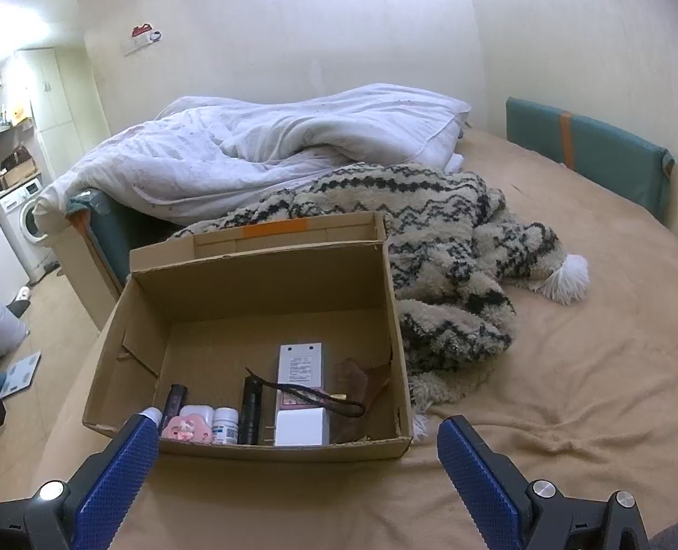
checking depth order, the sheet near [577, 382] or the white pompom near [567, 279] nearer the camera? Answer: The sheet.
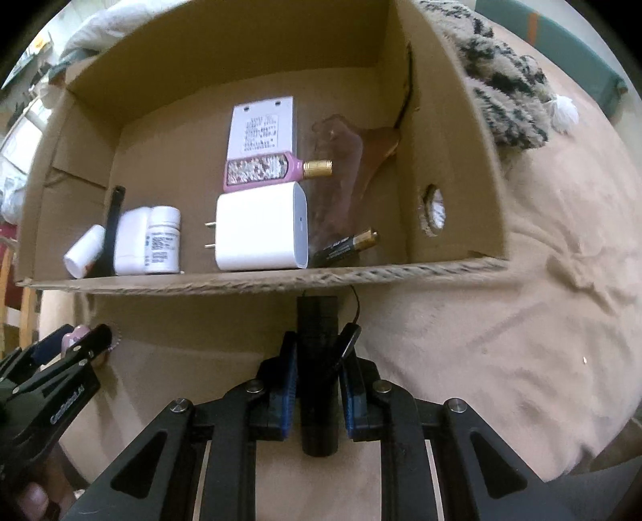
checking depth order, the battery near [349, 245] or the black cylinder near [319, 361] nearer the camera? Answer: The black cylinder.
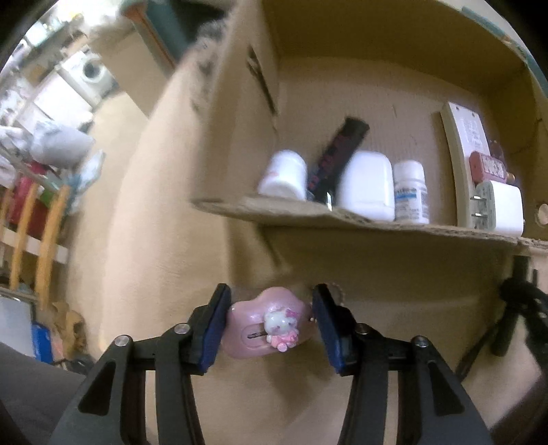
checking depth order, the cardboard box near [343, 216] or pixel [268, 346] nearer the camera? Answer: The cardboard box near [343, 216].
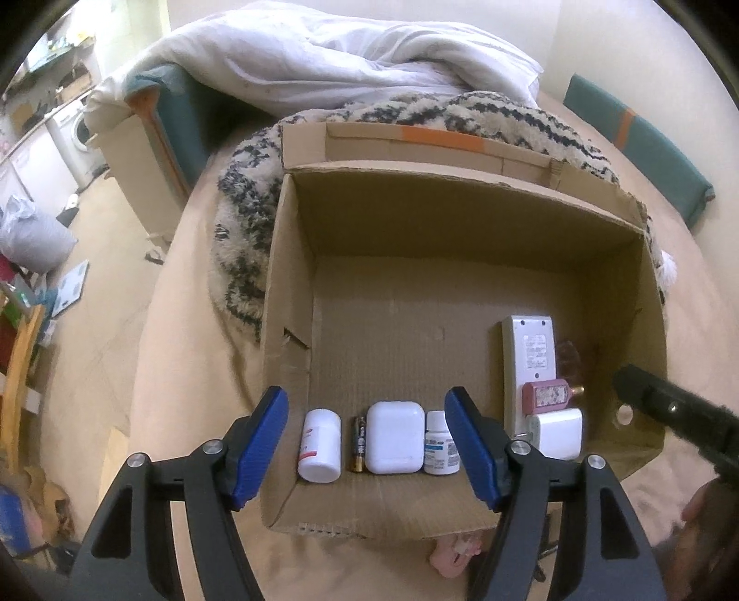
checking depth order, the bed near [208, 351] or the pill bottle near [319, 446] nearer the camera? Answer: The pill bottle.
